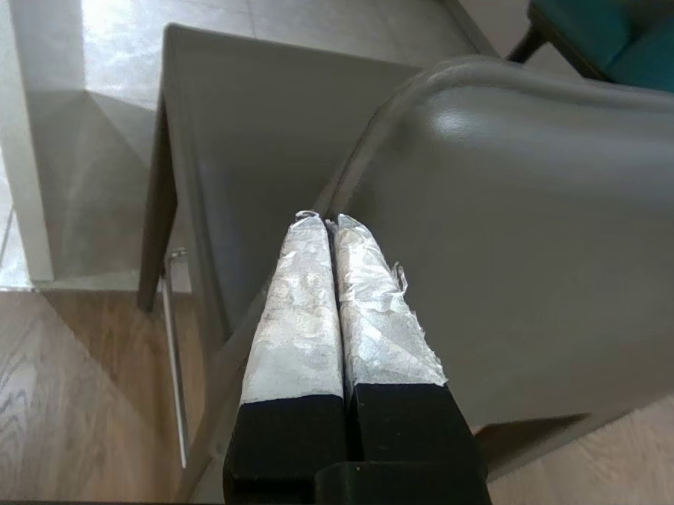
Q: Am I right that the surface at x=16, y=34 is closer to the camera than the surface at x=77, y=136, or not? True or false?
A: true
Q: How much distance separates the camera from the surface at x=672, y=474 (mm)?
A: 1127 millimetres
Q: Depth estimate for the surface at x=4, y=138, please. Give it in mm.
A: 591 millimetres
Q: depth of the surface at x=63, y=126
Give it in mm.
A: 876 millimetres
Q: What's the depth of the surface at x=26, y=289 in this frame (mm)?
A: 829 millimetres
